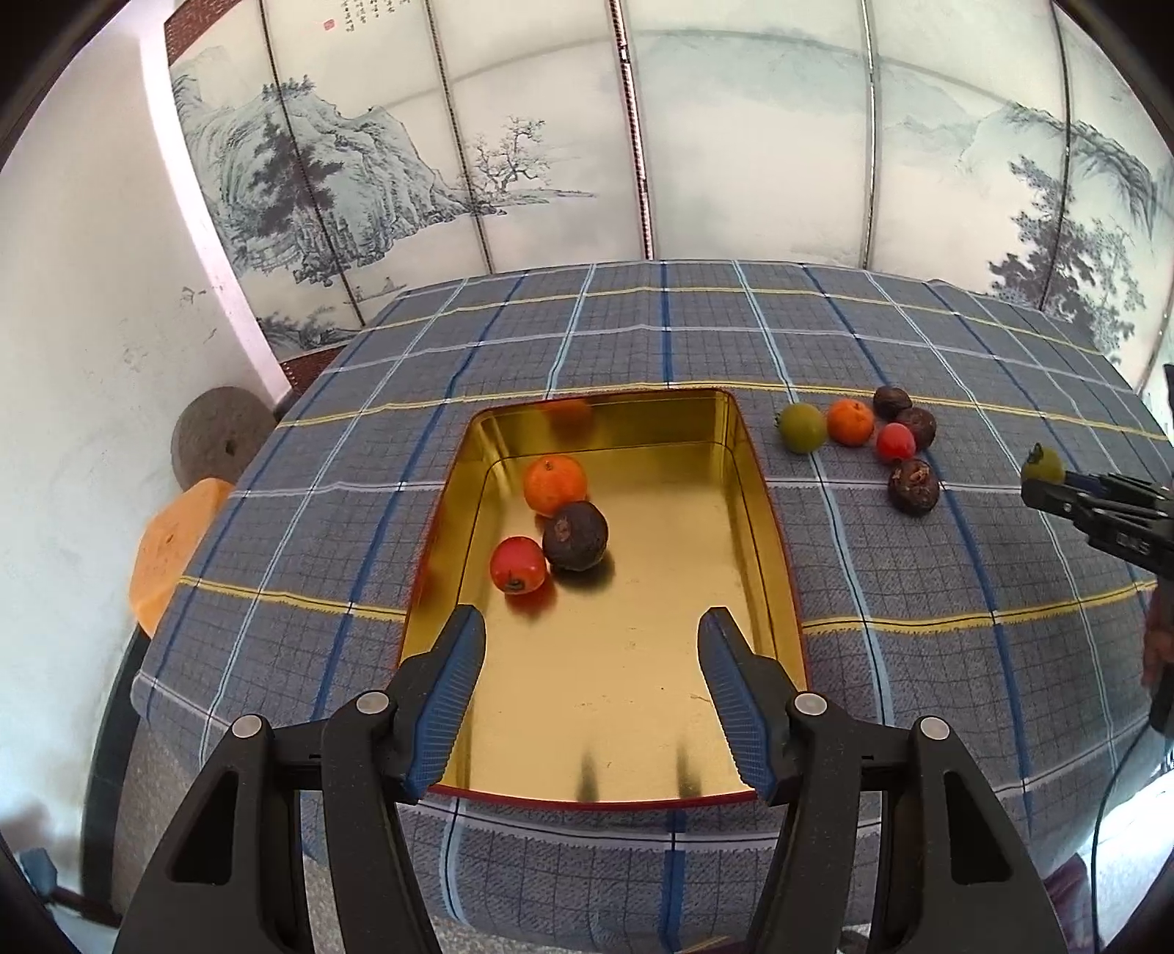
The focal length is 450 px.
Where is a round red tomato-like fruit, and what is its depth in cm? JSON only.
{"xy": [515, 564], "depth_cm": 23.5}
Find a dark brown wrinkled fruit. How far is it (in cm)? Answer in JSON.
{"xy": [923, 425], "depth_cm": 26.7}
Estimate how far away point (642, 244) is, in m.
0.856
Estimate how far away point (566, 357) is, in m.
0.426
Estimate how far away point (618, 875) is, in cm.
14.3
